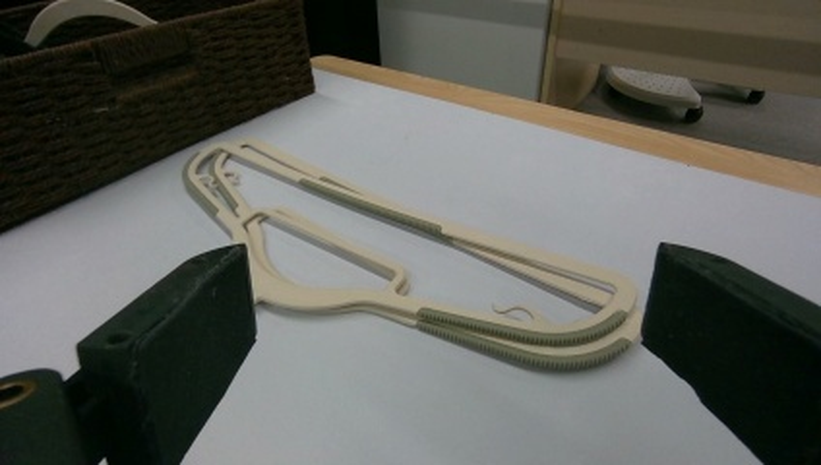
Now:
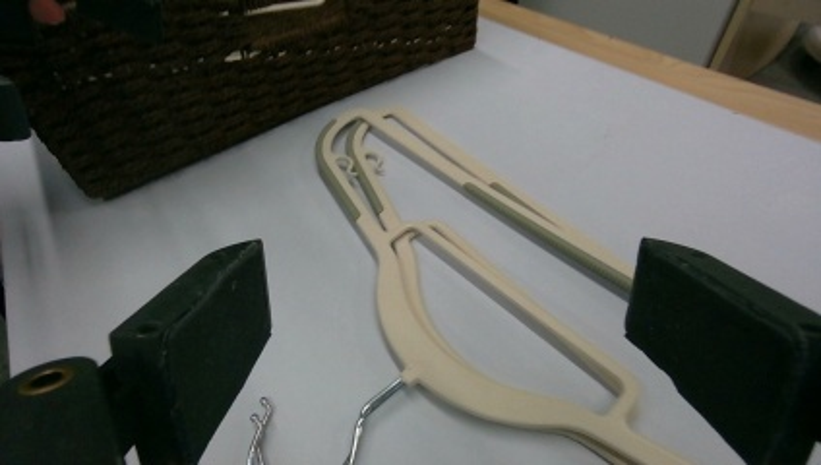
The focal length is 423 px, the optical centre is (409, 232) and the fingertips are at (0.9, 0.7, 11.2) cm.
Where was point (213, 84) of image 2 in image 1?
[85, 130]
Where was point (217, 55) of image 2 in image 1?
[86, 107]
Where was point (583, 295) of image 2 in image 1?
[380, 232]
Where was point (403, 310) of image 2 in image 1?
[252, 262]
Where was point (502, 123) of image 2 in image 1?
[333, 139]
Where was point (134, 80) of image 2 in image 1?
[9, 130]
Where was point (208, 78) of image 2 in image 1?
[79, 126]
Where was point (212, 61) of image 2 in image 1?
[81, 112]
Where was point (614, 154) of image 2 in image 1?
[410, 147]
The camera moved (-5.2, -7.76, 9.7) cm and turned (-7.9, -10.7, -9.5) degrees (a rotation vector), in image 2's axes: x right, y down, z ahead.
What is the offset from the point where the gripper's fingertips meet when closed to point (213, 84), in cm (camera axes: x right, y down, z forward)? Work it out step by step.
Match in image 1: (85, 130)
Lens distortion: small
Without the rotation = (85, 130) rotated by (7.9, 10.7, 9.5) degrees = (207, 38)
Shift in y = 38 - 84 = -46 px
Pixels from centre = 38 - 232 = -194 px
Depth = (focal length * move down - pixels from centre * move ahead) / shift = (423 * (-7.76) - (-194) * 9.7) / (-46) = (-3282.48 - (-1881.8)) / (-46) = -1400.68 / (-46) = 30.4 cm
Right of the camera = (x - centre x) * depth / focal length = (213 - 409) * 30.4 / 423 = -14.1 cm
Down from the camera = (y - centre y) * depth / focal length = (84 - 232) * 30.4 / 423 = -10.6 cm
From the fingertips = (right, down, depth) - fingertips = (-14.1, -10.6, 30.4) - (0.9, 0.7, 11.2) = (-15.0, -11.3, 19.2) cm
Would closing now pinch that exact spot? no
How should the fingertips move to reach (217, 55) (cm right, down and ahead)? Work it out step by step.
Match in image 1: (86, 107)
Lens distortion: small
Without the rotation = (86, 107) rotated by (7.9, 10.7, 9.5) degrees = (210, 15)
Shift in y = 15 - 55 = -40 px
Pixels from centre = 15 - 232 = -217 px
Depth = (focal length * move down - pixels from centre * move ahead) / shift = (423 * (-7.76) - (-217) * 9.7) / (-40) = (-3282.48 - (-2104.9)) / (-40) = -1177.58 / (-40) = 29.4 cm
Right of the camera: about -13.5 cm
Down from the camera: about -12.5 cm
From the fingertips = (right, down, depth) - fingertips = (-13.5, -12.5, 29.4) - (0.9, 0.7, 11.2) = (-14.4, -13.2, 18.2) cm
Would closing now pinch that exact spot? no
